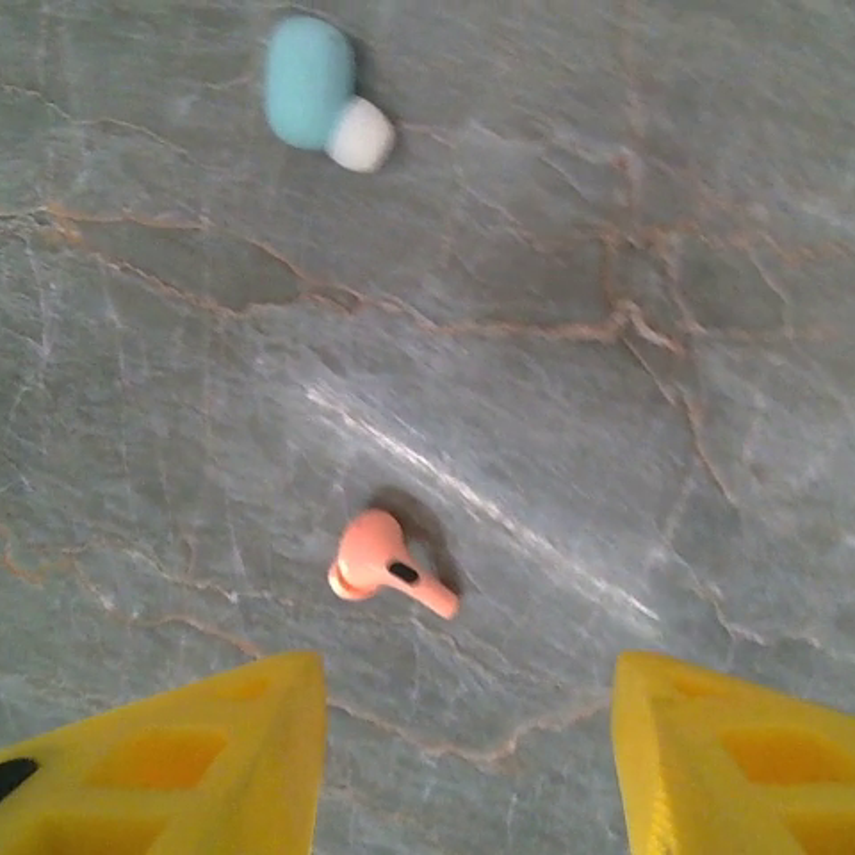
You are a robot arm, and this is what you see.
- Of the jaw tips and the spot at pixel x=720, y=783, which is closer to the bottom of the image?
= The spot at pixel x=720, y=783
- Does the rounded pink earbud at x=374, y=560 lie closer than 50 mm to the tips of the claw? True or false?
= False
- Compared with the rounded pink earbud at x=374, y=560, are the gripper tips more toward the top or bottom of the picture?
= Bottom
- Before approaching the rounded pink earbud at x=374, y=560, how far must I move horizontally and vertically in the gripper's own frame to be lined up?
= Left: 20 mm and down: 21 mm
